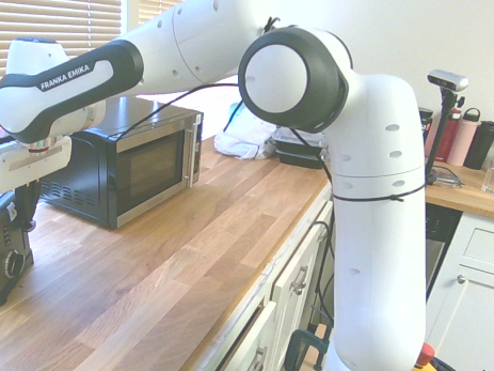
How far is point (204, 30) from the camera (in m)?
0.505
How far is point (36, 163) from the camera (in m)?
0.787
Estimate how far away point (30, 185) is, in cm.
80.6
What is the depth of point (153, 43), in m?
0.532
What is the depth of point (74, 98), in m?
0.561
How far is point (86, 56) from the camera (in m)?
0.540
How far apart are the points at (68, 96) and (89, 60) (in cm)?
5.8
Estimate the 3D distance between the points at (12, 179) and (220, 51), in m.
0.452
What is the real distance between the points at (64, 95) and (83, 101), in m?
0.028
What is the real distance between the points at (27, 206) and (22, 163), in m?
0.105
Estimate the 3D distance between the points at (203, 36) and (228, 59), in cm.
4.1
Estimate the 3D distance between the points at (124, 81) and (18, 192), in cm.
40.0
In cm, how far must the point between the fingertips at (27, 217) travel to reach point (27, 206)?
4.0
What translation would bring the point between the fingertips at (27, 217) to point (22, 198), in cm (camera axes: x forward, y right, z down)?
-4.1, 1.0, -3.7
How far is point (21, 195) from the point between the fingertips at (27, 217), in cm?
6.3
